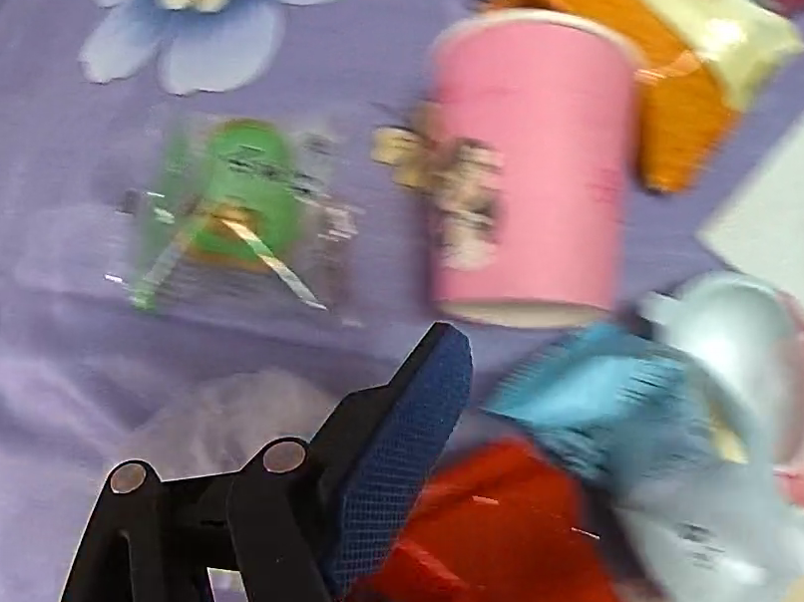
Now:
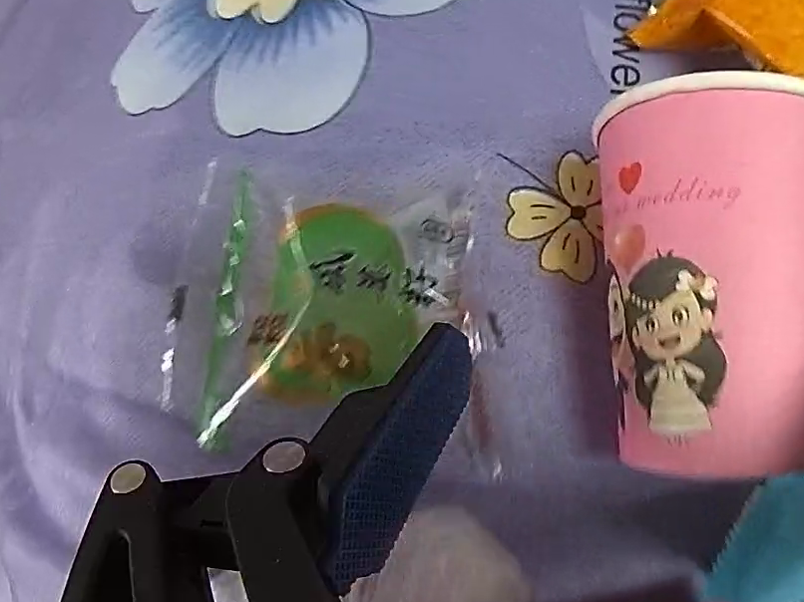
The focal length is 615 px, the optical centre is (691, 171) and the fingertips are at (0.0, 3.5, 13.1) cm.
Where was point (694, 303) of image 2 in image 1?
[487, 171]
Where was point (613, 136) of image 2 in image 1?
[438, 65]
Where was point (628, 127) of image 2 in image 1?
[446, 56]
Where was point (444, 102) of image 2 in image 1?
[336, 66]
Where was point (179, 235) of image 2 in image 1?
[129, 169]
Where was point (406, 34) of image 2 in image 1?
[311, 18]
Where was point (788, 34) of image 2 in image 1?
out of view
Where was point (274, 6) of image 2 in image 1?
[212, 0]
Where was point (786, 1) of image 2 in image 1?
out of view
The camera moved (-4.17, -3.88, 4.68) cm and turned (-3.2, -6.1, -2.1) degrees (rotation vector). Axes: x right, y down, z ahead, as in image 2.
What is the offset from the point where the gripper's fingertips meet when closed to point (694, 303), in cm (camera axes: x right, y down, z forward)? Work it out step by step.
In image 1: (487, 171)
Lens distortion: small
Corrected for the turn = (487, 171) rotated by (3.2, 6.1, 2.1) degrees = (558, 131)
Shift in y = 131 - 303 = -172 px
Pixels from centre = 131 - 171 = -40 px
Depth = (focal length * move down - pixels from centre * move ahead) / shift = (615 * (-3.88) - (-40) * 4.68) / (-172) = (-2386.2 - (-187.2)) / (-172) = -2199 / (-172) = 12.8 cm
Right of the camera = (x - centre x) * depth / focal length = (694 - 691) * 12.8 / 615 = 0.1 cm
Down from the camera = (y - centre y) * depth / focal length = (303 - 171) * 12.8 / 615 = 2.7 cm
From the fingertips = (right, down, depth) - fingertips = (0.1, 2.7, 12.8) - (0.0, 3.5, 13.1) = (0.1, -0.8, -0.3) cm
Is that point where the fingertips would close? yes
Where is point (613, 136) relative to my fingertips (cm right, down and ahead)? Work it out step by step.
In image 1: (438, 65)
Lens distortion: too large to triangulate
Depth ~ 14.1 cm
Right of the camera = (x - centre x) * depth / focal length = (613 - 691) * 14.1 / 615 = -1.8 cm
Down from the camera = (y - centre y) * depth / focal length = (136 - 171) * 14.1 / 615 = -0.8 cm
From the fingertips = (right, down, depth) - fingertips = (-1.8, -0.8, 14.1) - (0.0, 3.5, 13.1) = (-1.8, -4.3, 1.0) cm
Is that point where the fingertips would close? no
